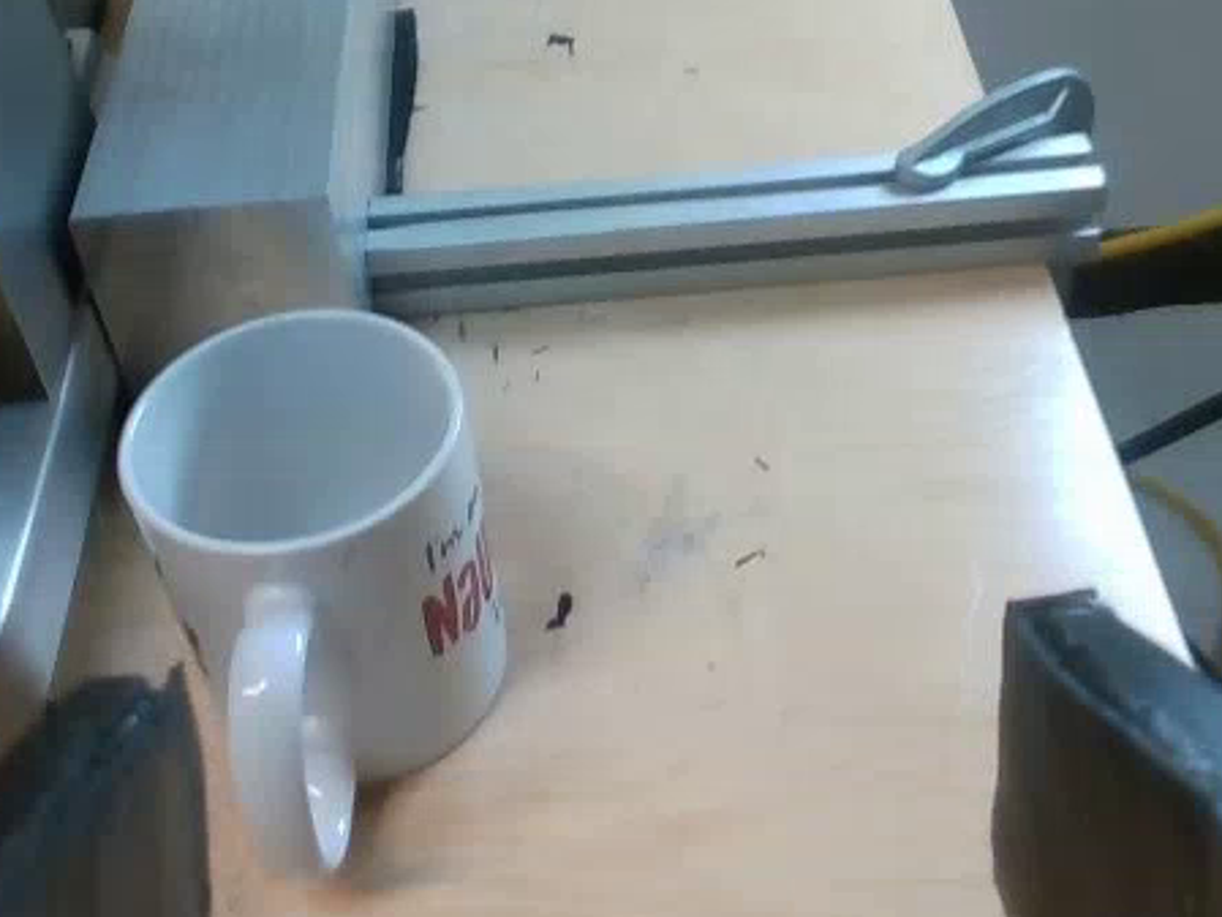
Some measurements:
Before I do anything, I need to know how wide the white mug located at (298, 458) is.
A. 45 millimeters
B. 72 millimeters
B. 72 millimeters
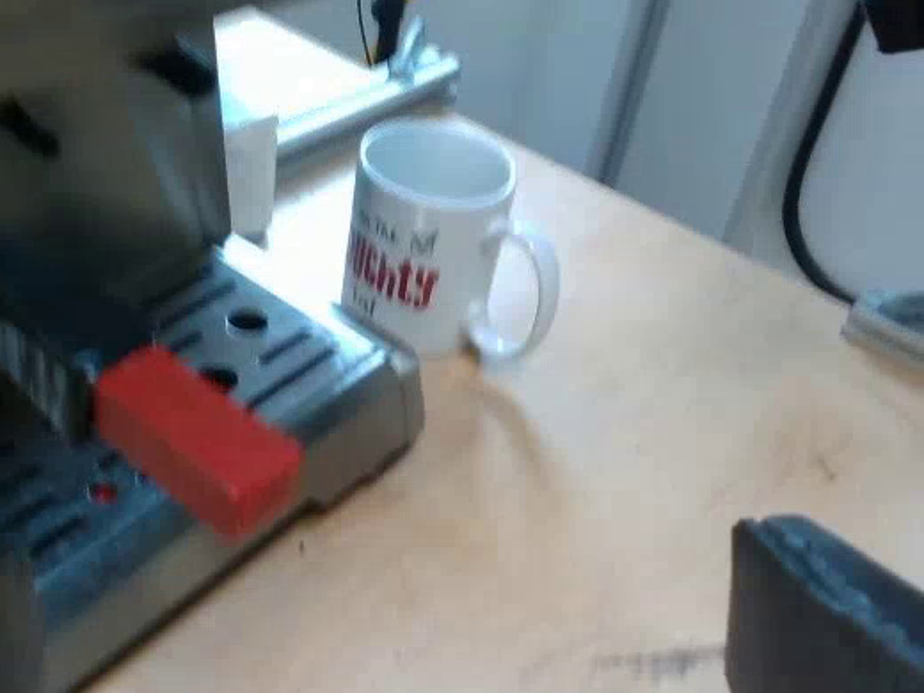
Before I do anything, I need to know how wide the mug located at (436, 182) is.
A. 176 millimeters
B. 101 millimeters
B. 101 millimeters
